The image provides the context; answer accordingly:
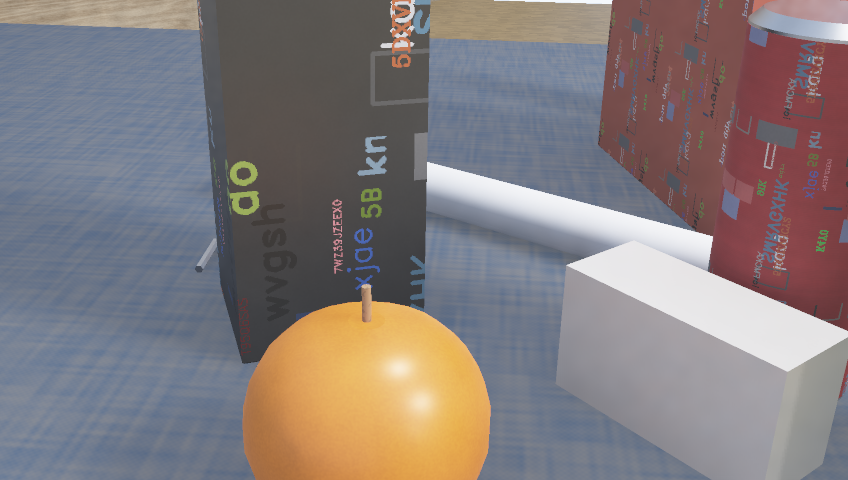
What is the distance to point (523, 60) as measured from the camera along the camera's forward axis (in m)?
0.80

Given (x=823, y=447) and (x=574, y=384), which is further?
(x=574, y=384)

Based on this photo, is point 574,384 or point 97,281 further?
point 97,281

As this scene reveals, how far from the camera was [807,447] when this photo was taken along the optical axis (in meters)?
0.28

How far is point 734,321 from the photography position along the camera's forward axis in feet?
0.92

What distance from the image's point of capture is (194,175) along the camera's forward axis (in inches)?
20.67

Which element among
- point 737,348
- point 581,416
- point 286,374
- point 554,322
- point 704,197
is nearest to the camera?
point 286,374

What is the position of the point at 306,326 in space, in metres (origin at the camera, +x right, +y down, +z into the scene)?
(-0.032, 0.023, 0.247)

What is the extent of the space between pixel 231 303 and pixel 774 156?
8.00 inches

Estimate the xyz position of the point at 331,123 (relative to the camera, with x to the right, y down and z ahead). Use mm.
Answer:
(-32, -40, 315)

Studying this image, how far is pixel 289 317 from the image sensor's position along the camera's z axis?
0.34 m

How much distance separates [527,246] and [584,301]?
0.13m

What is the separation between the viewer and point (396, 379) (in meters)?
0.23

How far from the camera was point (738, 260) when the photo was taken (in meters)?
0.30

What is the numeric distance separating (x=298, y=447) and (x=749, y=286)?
6.40 inches

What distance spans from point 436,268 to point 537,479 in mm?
151

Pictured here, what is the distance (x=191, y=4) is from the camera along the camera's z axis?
3.61m

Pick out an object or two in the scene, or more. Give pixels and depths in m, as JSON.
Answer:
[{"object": "block", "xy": [700, 364], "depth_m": 0.278}]
